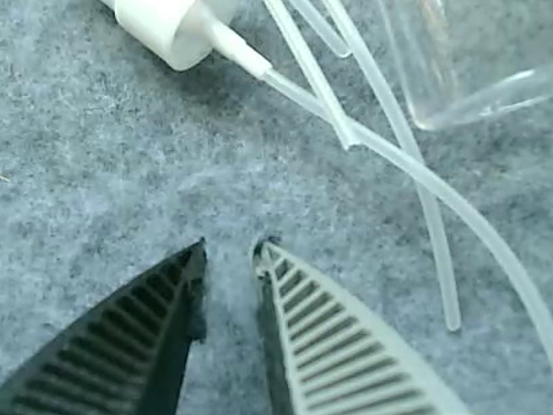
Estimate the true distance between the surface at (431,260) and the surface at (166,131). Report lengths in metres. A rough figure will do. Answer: 0.07 metres
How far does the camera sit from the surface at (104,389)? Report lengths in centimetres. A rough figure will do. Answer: 9 centimetres
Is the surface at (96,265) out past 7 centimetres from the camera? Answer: Yes
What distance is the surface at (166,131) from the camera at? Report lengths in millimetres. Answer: 140 millimetres
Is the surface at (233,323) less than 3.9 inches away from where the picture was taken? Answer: No
